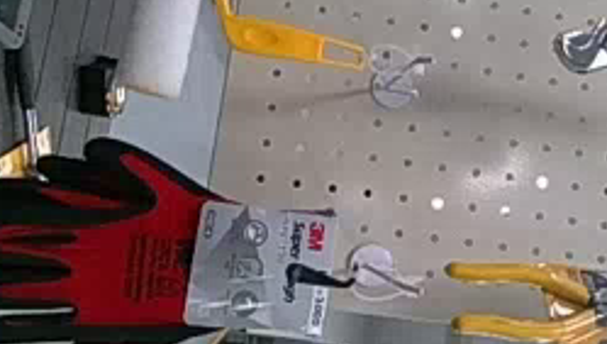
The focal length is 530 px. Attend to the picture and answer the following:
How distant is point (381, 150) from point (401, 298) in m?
0.121

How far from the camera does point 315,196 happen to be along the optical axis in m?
0.423

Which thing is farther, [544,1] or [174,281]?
[544,1]

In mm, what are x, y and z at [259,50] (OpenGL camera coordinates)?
(-28, 80, -349)

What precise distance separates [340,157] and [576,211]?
20.3 centimetres

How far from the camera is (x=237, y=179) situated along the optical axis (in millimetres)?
424

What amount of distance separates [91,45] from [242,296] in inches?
24.28

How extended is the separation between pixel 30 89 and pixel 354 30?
1.395 ft

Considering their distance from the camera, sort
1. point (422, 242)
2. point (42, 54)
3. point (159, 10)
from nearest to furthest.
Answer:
point (159, 10) → point (422, 242) → point (42, 54)

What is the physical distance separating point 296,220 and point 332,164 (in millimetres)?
106

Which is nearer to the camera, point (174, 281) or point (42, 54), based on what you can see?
point (174, 281)

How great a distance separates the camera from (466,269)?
34.1cm

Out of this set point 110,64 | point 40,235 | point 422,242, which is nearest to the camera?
point 40,235

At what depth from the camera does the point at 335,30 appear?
43.6cm

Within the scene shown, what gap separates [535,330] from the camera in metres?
0.315

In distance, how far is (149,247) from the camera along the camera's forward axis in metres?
0.316

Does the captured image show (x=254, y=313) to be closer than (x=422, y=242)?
Yes

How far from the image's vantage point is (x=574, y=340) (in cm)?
32.0

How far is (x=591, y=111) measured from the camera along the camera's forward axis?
1.413ft

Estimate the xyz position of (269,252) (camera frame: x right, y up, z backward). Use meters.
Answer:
(-0.020, -0.049, -0.325)

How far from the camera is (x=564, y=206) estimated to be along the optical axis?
42.3 centimetres

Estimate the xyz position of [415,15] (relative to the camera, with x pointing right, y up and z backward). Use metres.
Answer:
(0.095, 0.132, -0.438)

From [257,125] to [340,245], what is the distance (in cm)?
11.7
